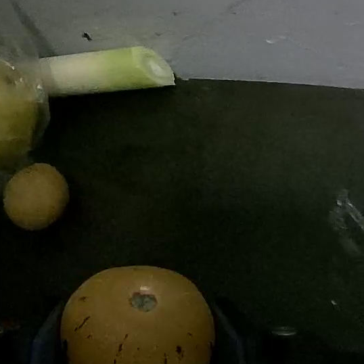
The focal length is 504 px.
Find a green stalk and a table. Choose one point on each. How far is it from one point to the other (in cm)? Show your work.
Green stalk: pixel (111, 69), depth ≈ 23.5 cm
Table: pixel (335, 162), depth ≈ 19.0 cm
Gap in the image plane ≈ 10.2 cm
Depth gap = 23.5 - 19.0 = 4.5 cm
Straight-line distance = √(gap in the image plane² + depth gap²) = √(10.2² + 4.5²) = 11.1 cm
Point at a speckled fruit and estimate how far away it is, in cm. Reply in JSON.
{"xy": [138, 335], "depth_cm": 11.7}
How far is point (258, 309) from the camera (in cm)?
17.0
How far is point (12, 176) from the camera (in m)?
0.225
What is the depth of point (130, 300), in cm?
12.2
